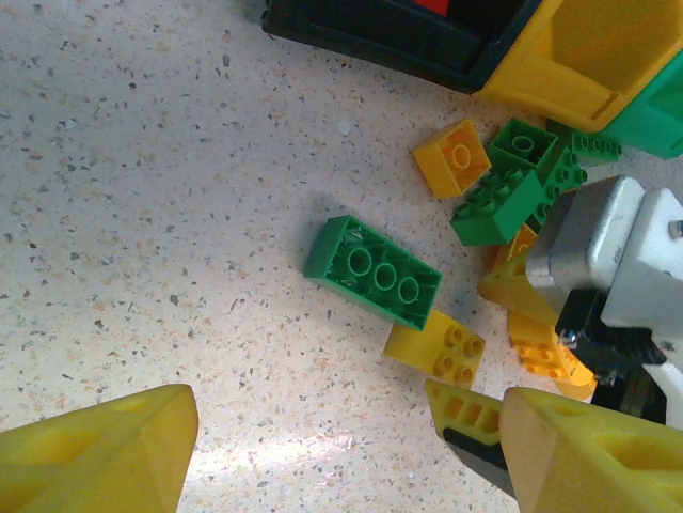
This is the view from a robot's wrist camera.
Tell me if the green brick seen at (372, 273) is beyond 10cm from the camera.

yes

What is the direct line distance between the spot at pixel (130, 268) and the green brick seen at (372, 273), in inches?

4.0in

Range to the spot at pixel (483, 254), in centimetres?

26.5cm

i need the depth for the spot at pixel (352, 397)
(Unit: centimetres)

21.2cm

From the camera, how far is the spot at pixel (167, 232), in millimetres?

167mm

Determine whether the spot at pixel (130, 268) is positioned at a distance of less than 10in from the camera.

yes

